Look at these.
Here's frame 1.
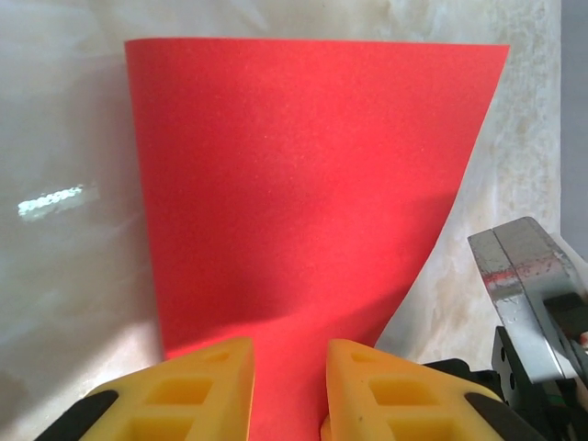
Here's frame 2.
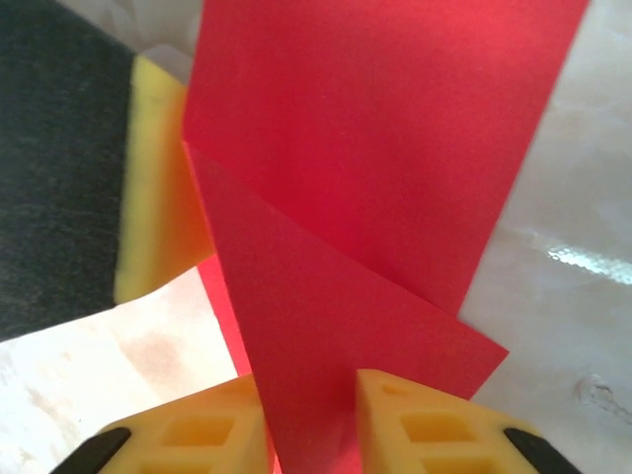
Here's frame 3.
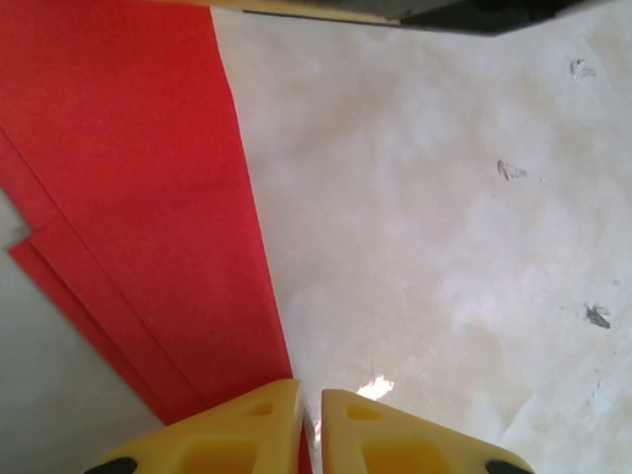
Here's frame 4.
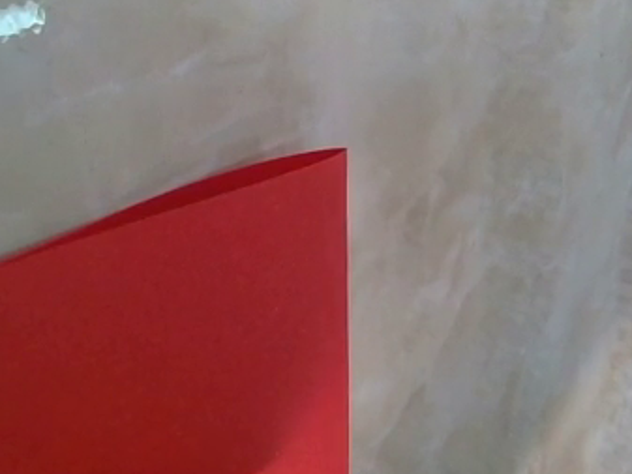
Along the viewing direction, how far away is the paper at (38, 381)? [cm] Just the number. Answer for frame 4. 7.3
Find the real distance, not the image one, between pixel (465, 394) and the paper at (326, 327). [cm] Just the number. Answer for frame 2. 4.7
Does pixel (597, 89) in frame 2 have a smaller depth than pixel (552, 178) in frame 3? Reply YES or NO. YES.
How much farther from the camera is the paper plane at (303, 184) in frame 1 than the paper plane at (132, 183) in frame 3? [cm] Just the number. 2.0
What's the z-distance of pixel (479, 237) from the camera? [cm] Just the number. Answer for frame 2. 9.5
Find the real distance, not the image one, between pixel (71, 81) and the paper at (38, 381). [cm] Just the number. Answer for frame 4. 3.1
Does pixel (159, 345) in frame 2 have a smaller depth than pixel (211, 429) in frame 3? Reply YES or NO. NO.
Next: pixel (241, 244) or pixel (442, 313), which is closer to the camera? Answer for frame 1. pixel (241, 244)
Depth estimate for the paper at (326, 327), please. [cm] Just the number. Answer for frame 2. 7.7
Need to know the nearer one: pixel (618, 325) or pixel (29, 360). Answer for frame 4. pixel (29, 360)
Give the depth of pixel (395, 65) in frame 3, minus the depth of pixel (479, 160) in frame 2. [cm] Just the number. 2.5
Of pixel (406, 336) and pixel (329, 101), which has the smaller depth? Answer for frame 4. pixel (329, 101)
